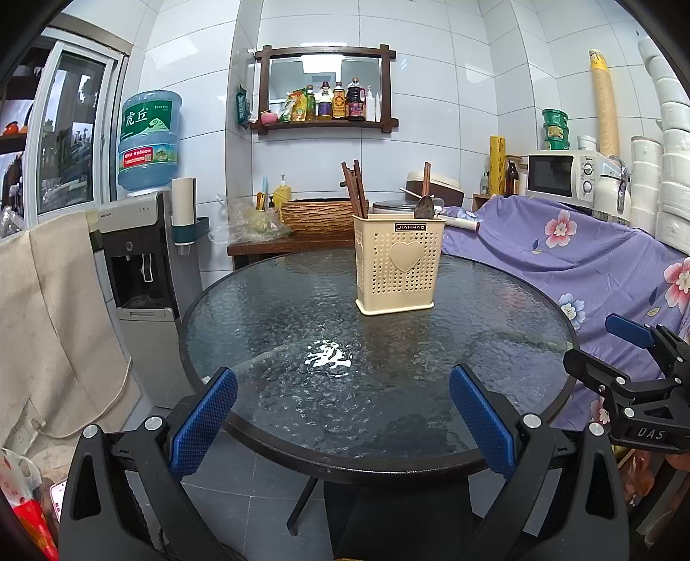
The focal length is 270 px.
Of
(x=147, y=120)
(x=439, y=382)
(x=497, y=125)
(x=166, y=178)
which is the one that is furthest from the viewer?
(x=497, y=125)

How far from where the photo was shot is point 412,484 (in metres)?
0.17

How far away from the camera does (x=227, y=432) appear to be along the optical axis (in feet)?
0.73

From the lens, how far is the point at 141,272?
0.77 m

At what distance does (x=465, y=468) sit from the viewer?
17.1 centimetres

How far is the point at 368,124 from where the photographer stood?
1.17 metres

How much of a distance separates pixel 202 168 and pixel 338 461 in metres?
1.11

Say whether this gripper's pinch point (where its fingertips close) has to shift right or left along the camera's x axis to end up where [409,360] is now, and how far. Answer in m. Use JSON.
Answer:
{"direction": "right", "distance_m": 0.083}

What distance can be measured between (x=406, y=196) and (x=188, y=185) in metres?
1.03

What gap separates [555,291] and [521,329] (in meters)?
0.52

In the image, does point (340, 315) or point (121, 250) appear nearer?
point (340, 315)

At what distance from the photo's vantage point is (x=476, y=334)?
1.225 feet

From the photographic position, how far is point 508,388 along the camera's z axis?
0.26 meters

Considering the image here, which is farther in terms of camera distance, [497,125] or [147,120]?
[497,125]

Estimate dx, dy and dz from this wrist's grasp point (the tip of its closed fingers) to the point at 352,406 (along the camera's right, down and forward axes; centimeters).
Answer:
(0.9, 8.4, 12.3)

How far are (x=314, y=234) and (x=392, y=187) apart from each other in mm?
614

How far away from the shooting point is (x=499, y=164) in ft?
3.82

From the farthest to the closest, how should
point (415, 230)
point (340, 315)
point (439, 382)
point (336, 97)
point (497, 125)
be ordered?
point (497, 125) → point (336, 97) → point (340, 315) → point (415, 230) → point (439, 382)

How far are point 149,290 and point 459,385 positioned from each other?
1.05m

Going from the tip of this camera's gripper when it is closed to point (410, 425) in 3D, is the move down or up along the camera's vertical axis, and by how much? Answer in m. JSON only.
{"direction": "down", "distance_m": 0.095}

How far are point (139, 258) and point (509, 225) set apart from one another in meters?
1.53

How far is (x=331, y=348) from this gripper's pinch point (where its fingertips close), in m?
0.23

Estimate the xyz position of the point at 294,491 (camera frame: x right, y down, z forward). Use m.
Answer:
(-0.179, 0.716, 0.733)

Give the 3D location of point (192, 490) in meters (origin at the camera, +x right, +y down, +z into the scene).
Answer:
(-0.578, 0.757, 0.662)

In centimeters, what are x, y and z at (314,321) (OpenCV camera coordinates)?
(-4.9, 5.0, 42.1)

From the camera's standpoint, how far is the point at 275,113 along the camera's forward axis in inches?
45.81

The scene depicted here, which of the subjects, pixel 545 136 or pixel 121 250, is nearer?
pixel 121 250
